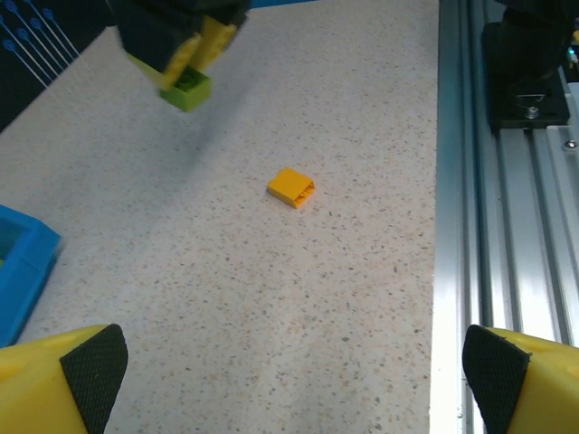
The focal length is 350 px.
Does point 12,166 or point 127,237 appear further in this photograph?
point 12,166

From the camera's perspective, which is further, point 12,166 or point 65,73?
point 65,73

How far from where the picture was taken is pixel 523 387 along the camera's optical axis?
0.229 feet

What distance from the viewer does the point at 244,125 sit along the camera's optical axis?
1.530 feet

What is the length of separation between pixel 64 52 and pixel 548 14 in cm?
81.2

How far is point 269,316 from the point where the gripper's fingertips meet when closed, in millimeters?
215

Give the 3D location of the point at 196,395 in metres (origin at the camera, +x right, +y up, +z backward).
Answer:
(-0.073, -0.141, -0.275)

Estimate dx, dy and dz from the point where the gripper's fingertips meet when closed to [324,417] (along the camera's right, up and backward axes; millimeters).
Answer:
(23, -108, -154)

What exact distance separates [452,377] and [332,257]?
132mm

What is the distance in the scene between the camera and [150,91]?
577 millimetres

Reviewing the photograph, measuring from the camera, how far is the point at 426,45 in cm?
48.2

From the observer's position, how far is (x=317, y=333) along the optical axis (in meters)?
0.28

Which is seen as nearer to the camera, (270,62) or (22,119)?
(270,62)

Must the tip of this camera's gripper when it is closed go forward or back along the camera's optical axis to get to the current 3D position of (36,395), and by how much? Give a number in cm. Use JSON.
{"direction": "back", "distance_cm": 3.0}

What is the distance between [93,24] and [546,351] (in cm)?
95.9

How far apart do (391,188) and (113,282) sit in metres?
0.30

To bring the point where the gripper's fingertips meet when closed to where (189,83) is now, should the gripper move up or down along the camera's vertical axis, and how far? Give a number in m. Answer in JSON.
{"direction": "up", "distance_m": 0.141}

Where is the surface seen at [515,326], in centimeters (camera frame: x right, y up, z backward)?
(16.6, -8.1, -25.6)

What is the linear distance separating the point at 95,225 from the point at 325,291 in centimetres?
29.0

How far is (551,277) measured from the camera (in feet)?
0.89

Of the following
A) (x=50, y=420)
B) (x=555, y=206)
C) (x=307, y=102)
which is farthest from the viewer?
(x=307, y=102)

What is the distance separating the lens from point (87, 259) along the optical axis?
1.268 ft

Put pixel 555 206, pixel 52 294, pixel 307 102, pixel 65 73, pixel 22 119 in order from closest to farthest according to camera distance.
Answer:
pixel 555 206, pixel 52 294, pixel 307 102, pixel 22 119, pixel 65 73

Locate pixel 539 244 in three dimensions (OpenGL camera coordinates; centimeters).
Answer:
(20.5, -2.3, -28.5)

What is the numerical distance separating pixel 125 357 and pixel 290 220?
0.27 m

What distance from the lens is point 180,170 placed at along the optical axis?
1.448 feet

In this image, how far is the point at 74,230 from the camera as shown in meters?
0.42
